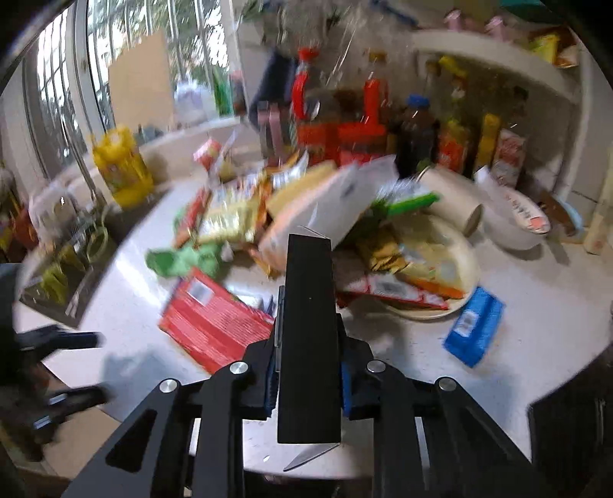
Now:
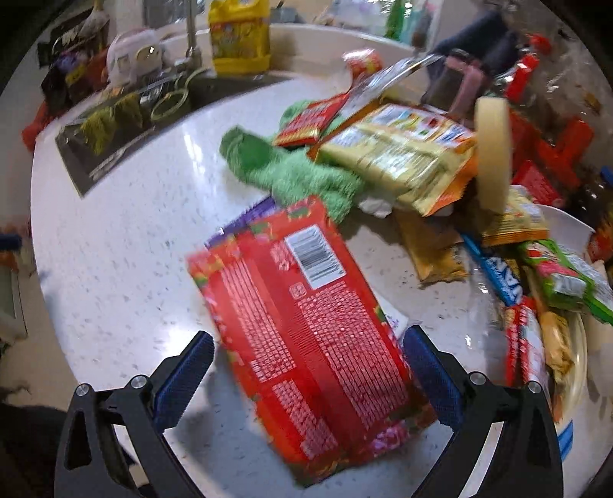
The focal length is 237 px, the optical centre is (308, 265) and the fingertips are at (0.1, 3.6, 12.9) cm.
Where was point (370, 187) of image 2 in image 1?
[222, 246]
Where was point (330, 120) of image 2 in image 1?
[196, 217]
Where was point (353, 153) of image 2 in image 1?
[207, 234]
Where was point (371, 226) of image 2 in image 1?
[237, 264]
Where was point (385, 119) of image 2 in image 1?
[217, 202]
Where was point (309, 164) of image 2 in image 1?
[191, 252]
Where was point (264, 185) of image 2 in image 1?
[175, 274]
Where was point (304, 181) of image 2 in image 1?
[191, 262]
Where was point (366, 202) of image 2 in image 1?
[223, 254]
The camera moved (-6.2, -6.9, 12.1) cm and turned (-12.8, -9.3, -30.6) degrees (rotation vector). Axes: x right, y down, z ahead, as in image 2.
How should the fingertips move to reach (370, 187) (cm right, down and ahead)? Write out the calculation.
Same point in image 1: (222, 246)
Lens distortion: too large to triangulate
Depth by eye: about 13.4 cm
Right of the camera: about 3.7 cm
Down from the camera: about -4.7 cm
Offset = (right, down, depth) - fingertips = (3.7, -4.7, 13.4) - (0.1, 3.6, 12.9) = (3.6, -8.3, 0.5) cm
Between the fingers? no
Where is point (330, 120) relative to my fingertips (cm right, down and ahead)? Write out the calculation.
Same point in image 1: (196, 217)
Lens distortion: too large to triangulate
Depth by eye: about 19.1 cm
Right of the camera: about 2.1 cm
Down from the camera: about -13.6 cm
Offset = (right, down, depth) - fingertips = (2.1, -13.6, 19.1) - (0.1, 3.6, 12.9) = (2.0, -17.2, 6.2) cm
Between the fingers? no
